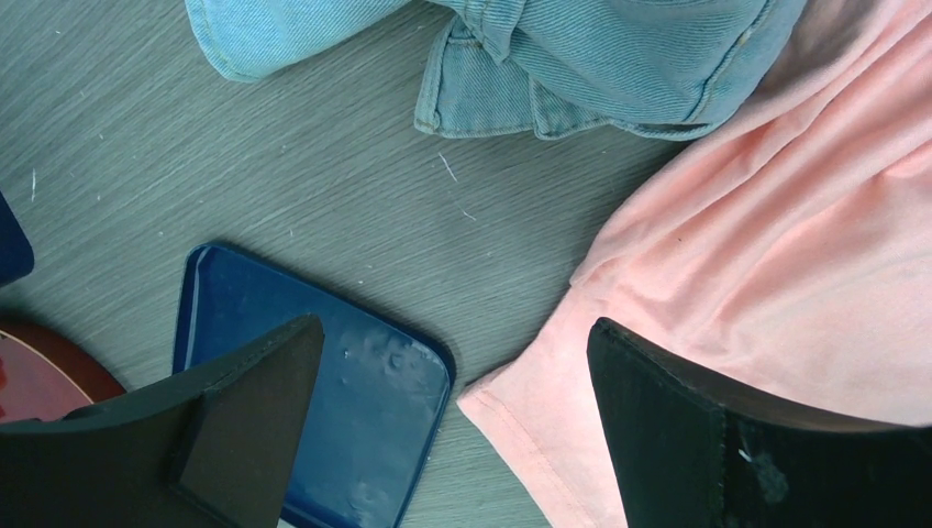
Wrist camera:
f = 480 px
Lateral alignment with the pink cloth at pixel <758, 263>: which direction should the gripper move?
Right.

As seen in the frame, on which horizontal side of the fingertips is the blue denim cloth at pixel <554, 68>?
Right.

Is the blue tray at pixel <383, 385> to the left of the parallel jaws? (yes/no)
Yes.

Is the blue tray at pixel <383, 385> farther from or closer to the camera than the blue denim cloth at pixel <554, 68>? State which.
Farther.

Does the blue tray at pixel <383, 385> need to move down or up in the image so that it reaches the blue denim cloth at pixel <554, 68>?
Up.

To get the blue denim cloth at pixel <554, 68> to the pink cloth at pixel <758, 263>, which way does it have to go in the frame: down or up?
Down.

With a forward move of 2.8 cm, do the fingertips end up beyond where they'd be level with the pink cloth at pixel <758, 263>? (yes/no)
No.

